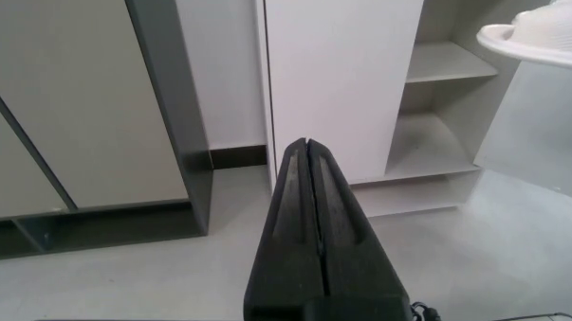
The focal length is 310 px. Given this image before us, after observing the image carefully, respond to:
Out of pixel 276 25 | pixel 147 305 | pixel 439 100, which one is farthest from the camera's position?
pixel 439 100

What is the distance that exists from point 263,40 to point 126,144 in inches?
12.01

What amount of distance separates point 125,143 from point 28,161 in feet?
0.58

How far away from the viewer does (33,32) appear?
1.385 ft

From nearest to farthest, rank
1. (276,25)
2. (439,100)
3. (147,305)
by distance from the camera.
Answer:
(276,25) → (147,305) → (439,100)

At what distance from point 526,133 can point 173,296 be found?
780mm

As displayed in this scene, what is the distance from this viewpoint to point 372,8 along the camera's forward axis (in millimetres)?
463

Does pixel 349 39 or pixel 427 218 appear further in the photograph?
pixel 427 218

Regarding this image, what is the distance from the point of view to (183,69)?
0.68m

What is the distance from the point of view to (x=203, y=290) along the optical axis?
64.2 centimetres

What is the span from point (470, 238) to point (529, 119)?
11.65 inches

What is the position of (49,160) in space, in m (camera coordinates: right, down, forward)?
(-0.427, 0.000, 0.549)

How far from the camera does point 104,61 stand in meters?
0.46

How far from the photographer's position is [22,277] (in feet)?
2.20

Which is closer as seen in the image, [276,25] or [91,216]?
[276,25]

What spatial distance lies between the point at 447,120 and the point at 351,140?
1.176 ft

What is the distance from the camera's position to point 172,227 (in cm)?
73.6

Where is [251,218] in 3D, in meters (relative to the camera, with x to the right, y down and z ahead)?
(-0.088, 0.148, 0.792)

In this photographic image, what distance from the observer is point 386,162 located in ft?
2.17

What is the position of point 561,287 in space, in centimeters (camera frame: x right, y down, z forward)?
(55.5, 25.7, 62.6)

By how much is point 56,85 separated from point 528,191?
110.0 centimetres

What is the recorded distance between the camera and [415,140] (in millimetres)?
788

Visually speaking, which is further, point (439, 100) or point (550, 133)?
point (439, 100)
